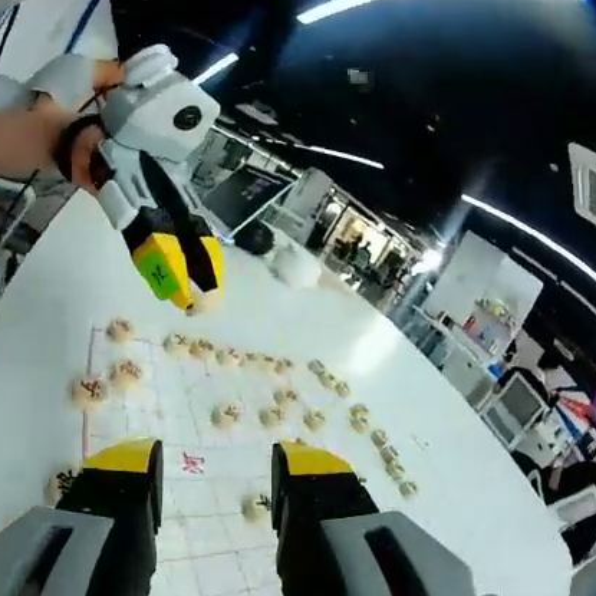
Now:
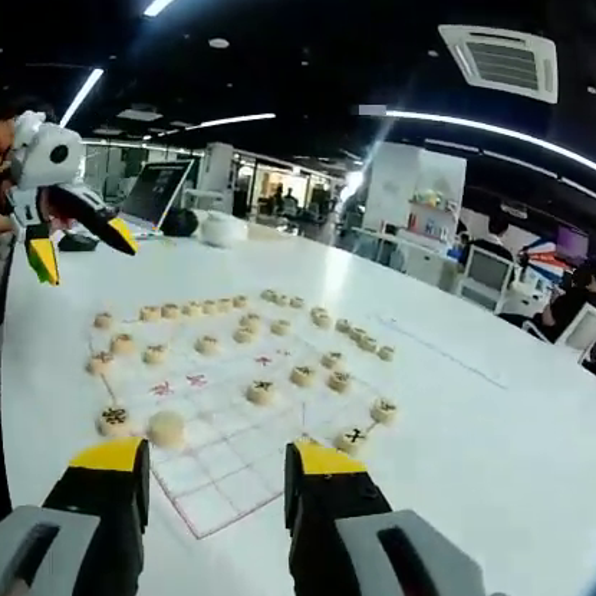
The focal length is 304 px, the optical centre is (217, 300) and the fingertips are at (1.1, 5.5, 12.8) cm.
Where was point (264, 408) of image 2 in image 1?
[253, 530]
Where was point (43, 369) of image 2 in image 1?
[24, 365]
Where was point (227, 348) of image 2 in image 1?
[246, 428]
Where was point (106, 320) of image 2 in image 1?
[122, 334]
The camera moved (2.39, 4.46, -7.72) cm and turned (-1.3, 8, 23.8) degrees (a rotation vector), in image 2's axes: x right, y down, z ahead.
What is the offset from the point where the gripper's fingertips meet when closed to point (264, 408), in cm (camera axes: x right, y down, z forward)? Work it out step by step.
In image 1: (253, 530)
Lens distortion: too large to triangulate
Depth by eye ≈ 25.8 cm
Right of the camera ≈ 4.2 cm
Down from the camera ≈ 9.7 cm
From the fingertips = (right, down, depth) - fingertips = (4.2, 9.7, 25.8) - (1.1, 5.5, 12.8) = (3.1, 4.2, 13.0) cm
Is that point where the fingertips would close? no
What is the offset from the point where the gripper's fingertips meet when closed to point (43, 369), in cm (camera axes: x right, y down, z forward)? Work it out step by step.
In image 1: (24, 365)
Lens distortion: too large to triangulate
Depth by eye ≈ 25.5 cm
Right of the camera ≈ -16.9 cm
Down from the camera ≈ 6.7 cm
From the fingertips = (right, down, depth) - fingertips = (-16.9, 6.7, 25.5) - (1.1, 5.5, 12.8) = (-18.0, 1.2, 12.7) cm
Is that point where the fingertips would close? no
